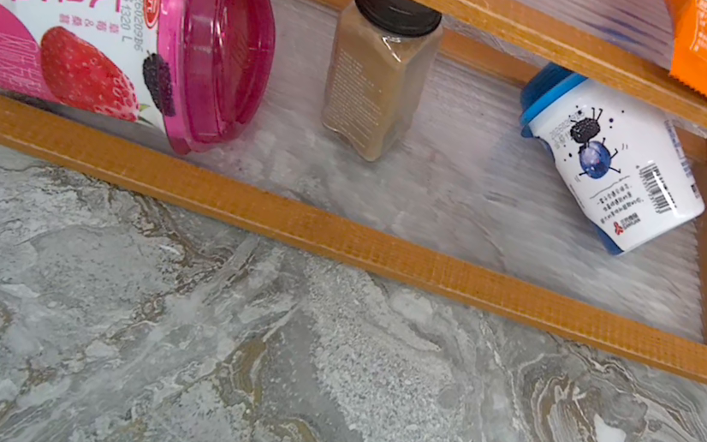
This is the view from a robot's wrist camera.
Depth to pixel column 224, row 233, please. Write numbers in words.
Thirty-two centimetres

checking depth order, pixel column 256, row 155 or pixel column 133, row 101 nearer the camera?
Pixel column 133, row 101

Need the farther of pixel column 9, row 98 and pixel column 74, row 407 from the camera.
Pixel column 9, row 98

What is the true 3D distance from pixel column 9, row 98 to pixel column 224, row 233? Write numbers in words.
Twelve centimetres

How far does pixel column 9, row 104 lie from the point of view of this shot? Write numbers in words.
Thirty-two centimetres

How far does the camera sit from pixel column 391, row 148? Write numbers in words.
Thirty-seven centimetres

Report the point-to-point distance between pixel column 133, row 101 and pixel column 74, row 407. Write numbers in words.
Twelve centimetres

